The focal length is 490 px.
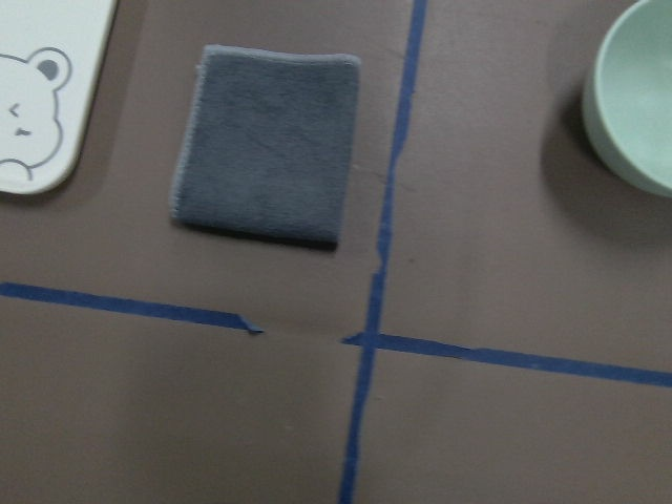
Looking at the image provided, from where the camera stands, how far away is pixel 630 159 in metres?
0.290

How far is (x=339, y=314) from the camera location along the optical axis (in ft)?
1.091

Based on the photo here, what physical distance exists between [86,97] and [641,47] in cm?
39.3

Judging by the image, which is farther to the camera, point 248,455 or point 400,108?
point 400,108

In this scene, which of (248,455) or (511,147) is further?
(511,147)

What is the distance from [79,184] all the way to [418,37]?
0.870 feet

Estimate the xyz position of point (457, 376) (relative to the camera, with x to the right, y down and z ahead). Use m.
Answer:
(0.081, 0.085, 0.329)

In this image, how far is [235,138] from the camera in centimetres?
33.9

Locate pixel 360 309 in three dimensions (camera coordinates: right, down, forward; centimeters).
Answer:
(1.6, 4.0, 33.3)

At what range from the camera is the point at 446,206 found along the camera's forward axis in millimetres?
342

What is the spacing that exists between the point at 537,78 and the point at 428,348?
21.0 centimetres

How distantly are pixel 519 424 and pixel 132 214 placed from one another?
0.301 metres

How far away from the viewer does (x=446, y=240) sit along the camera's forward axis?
33.9cm

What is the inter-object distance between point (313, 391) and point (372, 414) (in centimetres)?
4.2

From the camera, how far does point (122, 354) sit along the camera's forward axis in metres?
0.329

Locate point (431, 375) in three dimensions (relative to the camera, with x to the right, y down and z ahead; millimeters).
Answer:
(63, 85, 329)

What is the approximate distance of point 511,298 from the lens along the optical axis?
33.5 centimetres

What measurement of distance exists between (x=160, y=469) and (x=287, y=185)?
208 millimetres

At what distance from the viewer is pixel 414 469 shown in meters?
0.322

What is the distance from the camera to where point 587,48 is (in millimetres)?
355
